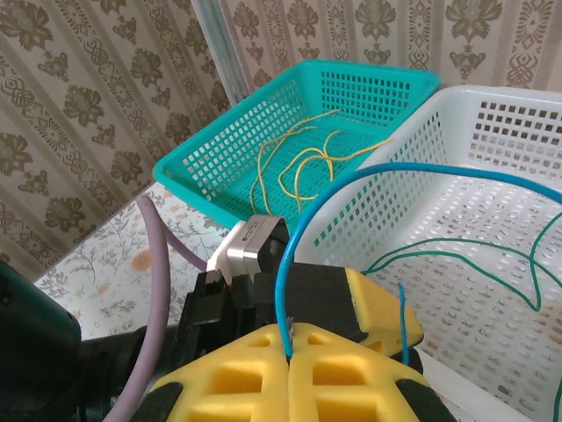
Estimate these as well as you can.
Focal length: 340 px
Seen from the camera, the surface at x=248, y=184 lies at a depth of 56.0 cm.
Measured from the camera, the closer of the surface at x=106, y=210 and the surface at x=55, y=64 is the surface at x=55, y=64.
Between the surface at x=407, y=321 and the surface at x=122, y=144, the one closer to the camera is the surface at x=407, y=321.
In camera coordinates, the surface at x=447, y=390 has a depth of 20.8 cm.
